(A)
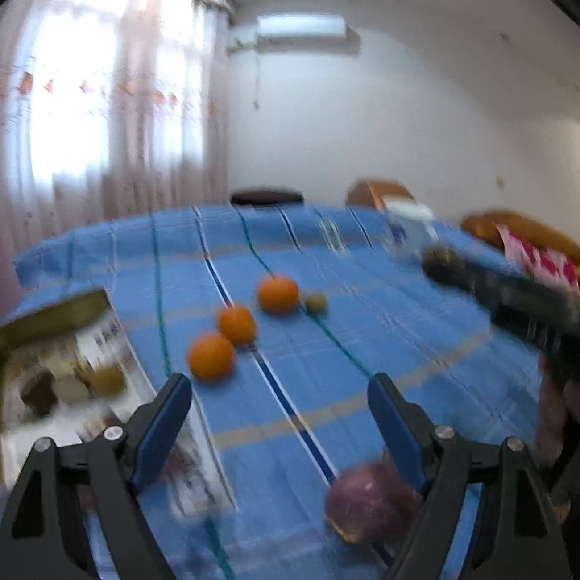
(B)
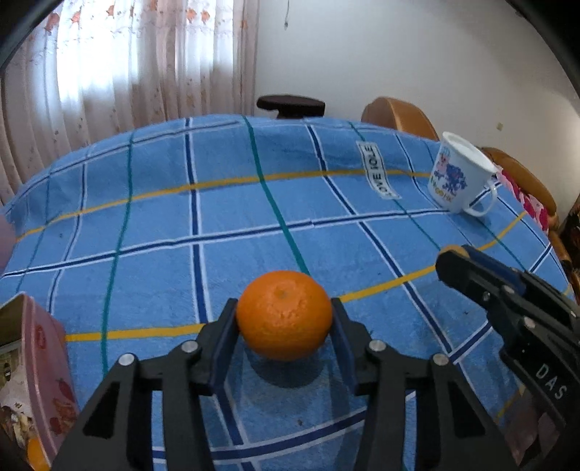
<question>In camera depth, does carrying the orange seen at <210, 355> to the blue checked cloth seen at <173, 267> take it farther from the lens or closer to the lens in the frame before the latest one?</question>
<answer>farther</answer>
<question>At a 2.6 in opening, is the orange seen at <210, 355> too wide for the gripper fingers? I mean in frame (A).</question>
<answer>no</answer>
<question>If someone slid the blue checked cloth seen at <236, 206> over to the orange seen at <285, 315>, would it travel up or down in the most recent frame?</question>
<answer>down</answer>
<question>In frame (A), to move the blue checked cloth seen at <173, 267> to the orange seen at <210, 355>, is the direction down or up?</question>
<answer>down</answer>
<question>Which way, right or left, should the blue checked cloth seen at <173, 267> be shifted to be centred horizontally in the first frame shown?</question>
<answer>right</answer>
